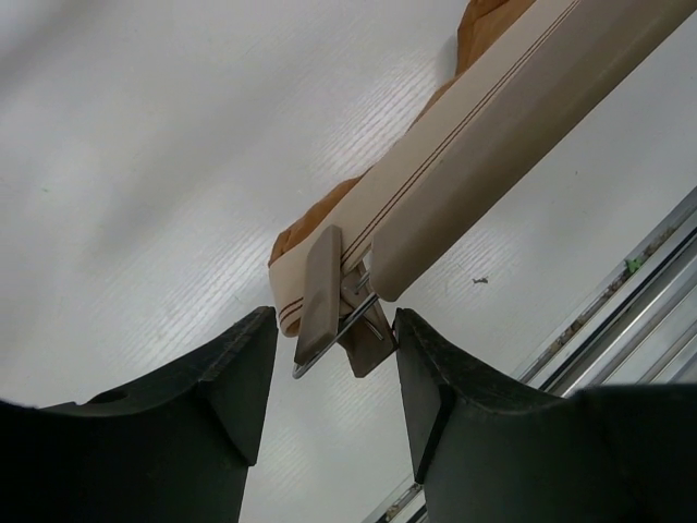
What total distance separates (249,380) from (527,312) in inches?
10.91

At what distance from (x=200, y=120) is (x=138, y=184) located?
0.210ft

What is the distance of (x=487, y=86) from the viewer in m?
0.137

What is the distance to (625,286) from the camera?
0.349m

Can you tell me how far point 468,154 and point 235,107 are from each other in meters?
0.246

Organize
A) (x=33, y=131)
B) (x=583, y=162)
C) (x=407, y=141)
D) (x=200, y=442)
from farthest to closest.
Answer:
1. (x=583, y=162)
2. (x=33, y=131)
3. (x=407, y=141)
4. (x=200, y=442)

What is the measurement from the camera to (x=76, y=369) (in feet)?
0.995

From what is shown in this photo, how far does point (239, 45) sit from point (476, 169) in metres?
0.269

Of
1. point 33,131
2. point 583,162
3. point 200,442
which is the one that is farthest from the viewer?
point 583,162

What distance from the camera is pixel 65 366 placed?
0.303 m

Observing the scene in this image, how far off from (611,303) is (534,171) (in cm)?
12.8

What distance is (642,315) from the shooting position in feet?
1.141

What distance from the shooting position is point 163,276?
30.7cm

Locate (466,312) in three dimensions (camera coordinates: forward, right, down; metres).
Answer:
(0.330, 0.089, 0.034)

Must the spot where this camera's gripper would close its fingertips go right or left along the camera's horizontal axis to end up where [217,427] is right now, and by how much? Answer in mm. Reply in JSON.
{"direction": "left", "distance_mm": 22}

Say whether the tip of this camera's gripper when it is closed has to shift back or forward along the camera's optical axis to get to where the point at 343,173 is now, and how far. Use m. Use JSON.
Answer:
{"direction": "forward", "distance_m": 0.167}

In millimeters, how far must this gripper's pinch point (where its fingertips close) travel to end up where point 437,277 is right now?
191

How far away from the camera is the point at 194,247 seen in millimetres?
309

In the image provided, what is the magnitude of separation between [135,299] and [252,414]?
229 millimetres

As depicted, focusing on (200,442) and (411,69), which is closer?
(200,442)

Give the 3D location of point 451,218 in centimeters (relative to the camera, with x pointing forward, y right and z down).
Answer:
(11.0, 2.6, -1.3)

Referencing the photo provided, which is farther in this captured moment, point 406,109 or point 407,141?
point 406,109

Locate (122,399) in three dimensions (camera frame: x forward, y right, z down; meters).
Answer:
(0.072, -0.039, 0.022)

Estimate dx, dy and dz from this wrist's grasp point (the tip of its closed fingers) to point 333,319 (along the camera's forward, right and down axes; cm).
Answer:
(-1.8, 0.0, 0.0)

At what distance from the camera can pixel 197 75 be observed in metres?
0.305

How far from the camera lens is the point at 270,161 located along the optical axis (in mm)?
312
